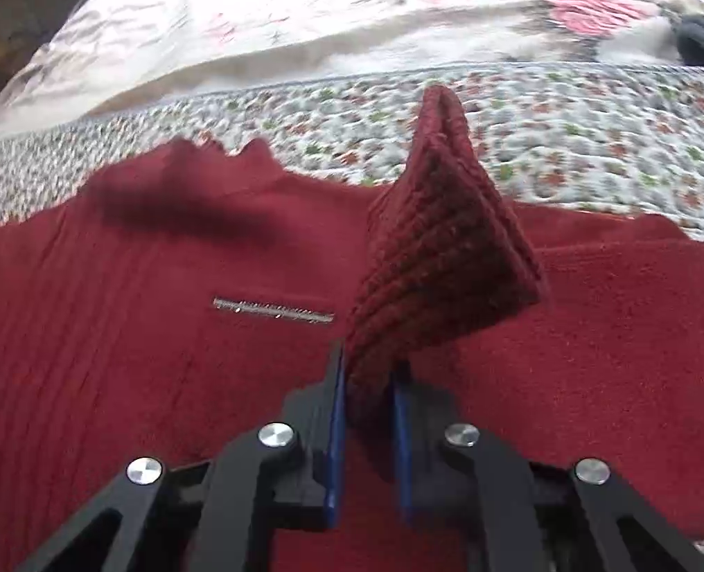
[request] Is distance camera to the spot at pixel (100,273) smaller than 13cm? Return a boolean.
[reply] false
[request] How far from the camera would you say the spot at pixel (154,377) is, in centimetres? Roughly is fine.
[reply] Around 25cm.
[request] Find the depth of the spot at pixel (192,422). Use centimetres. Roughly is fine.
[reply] About 23cm.
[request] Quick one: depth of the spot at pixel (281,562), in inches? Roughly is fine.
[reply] Around 7in.
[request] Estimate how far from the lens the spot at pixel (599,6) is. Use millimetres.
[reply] It's about 326mm away.
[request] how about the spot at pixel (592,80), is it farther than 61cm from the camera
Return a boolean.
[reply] false
